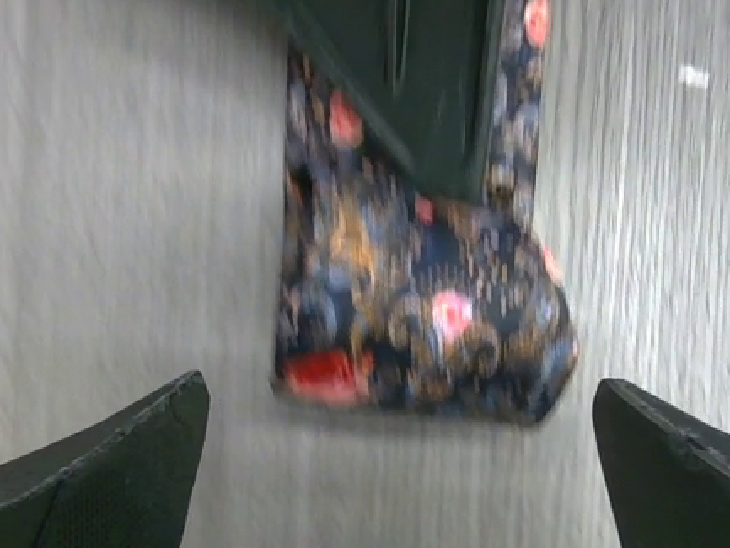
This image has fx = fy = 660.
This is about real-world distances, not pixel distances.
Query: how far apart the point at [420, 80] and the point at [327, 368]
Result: 6.6cm.
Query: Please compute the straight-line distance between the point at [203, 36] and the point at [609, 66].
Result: 11.3cm.
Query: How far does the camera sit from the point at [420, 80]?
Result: 14.6cm.
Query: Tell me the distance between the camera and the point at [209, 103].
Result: 18.9cm.
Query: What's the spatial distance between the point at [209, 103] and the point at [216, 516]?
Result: 11.4cm.
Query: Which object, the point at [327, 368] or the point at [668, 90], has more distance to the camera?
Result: The point at [668, 90].
